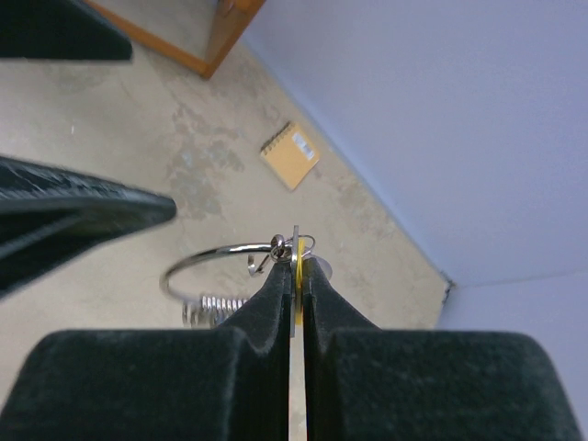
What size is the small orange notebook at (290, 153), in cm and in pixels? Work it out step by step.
True size ≈ 8.2 cm
Endpoints: (275, 136), (307, 172)
Size in pixels = √((307 − 275)² + (172 − 136)²) = 48 px
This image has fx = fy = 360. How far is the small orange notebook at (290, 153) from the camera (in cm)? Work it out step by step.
Distance from the camera = focal length × true size / size in pixels = 360 × 8.2 / 48 = 61.5 cm
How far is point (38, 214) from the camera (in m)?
0.098
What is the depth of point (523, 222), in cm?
64.7
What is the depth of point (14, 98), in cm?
39.8
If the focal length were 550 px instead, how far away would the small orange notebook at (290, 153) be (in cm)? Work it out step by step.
Distance from the camera = focal length × true size / size in pixels = 550 × 8.2 / 48 = 94.0 cm
